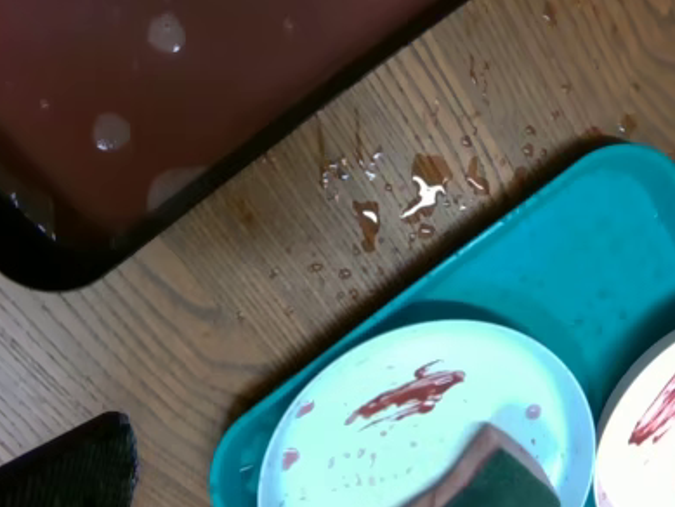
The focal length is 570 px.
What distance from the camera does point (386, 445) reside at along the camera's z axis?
1.014 feet

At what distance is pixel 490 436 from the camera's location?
30.6 cm

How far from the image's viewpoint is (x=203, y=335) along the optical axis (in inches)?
11.34

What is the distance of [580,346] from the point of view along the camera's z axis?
12.31 inches

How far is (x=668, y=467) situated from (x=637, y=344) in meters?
0.091

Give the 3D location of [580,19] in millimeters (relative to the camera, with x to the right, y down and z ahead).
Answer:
(124, -119, 272)

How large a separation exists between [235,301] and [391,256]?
8.1 centimetres

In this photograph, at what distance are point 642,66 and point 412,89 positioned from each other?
129 millimetres

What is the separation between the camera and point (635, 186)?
291 mm

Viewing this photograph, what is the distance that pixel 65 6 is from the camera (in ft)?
0.800

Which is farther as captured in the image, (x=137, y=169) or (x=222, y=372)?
(x=222, y=372)

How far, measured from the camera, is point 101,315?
0.280m

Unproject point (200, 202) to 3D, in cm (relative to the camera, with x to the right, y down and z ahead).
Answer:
(-6.0, -2.3, 25.8)

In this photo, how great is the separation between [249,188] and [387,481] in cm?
17.8

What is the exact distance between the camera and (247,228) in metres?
0.278

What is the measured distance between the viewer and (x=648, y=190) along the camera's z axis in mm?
291

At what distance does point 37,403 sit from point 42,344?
3.0cm

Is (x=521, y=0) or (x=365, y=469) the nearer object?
(x=521, y=0)

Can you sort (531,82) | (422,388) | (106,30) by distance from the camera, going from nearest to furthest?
1. (106,30)
2. (531,82)
3. (422,388)

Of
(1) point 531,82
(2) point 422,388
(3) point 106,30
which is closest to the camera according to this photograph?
(3) point 106,30

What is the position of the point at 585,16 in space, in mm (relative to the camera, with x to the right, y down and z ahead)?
(126, -121, 272)

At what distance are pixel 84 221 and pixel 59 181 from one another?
1.9cm

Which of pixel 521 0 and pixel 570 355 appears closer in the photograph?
pixel 521 0
